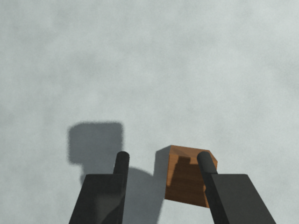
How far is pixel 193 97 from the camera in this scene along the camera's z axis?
0.491 ft

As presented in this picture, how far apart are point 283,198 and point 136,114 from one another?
0.149m

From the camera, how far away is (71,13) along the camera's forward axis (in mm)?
173

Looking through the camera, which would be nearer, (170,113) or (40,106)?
(170,113)

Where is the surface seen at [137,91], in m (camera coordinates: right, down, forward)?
(-0.012, -0.021, 0.160)

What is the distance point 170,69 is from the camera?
0.154 metres

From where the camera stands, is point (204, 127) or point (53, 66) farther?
point (53, 66)

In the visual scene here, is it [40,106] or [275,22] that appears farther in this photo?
[40,106]

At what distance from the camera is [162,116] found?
155mm

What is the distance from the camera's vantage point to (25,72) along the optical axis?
0.185 m

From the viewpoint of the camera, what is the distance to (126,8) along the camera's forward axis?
0.161 metres

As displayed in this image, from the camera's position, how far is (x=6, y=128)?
0.625 feet

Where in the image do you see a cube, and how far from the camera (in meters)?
(186,177), 0.117 meters

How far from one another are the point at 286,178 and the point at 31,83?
0.274 meters

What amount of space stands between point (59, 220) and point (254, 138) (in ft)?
0.728

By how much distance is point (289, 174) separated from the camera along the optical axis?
13.5 centimetres

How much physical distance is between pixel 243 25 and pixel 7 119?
0.899 feet

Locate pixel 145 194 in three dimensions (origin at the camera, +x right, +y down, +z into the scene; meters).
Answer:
(-0.004, 0.083, 0.159)
